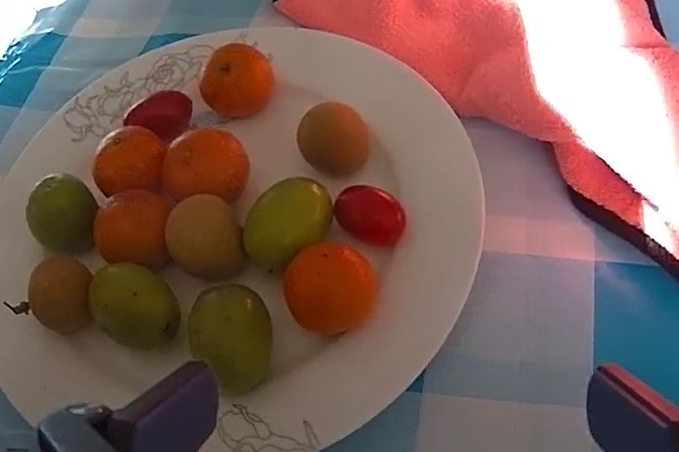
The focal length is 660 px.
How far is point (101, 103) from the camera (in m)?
0.28
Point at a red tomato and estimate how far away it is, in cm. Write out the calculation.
Pixel: (363, 210)
Opposite edges: (335, 202), (404, 227)
Size in pixels = √((404 − 335)² + (227 − 202)²) = 73 px
True size ≈ 2.6 cm
Distance = focal length × true size / size in pixels = 660 × 2.6 / 73 = 23.5 cm
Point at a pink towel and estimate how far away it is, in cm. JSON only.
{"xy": [541, 38], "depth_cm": 26.5}
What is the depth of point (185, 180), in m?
0.23
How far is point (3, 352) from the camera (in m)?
0.21
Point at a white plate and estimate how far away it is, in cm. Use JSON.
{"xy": [323, 391], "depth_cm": 20.1}
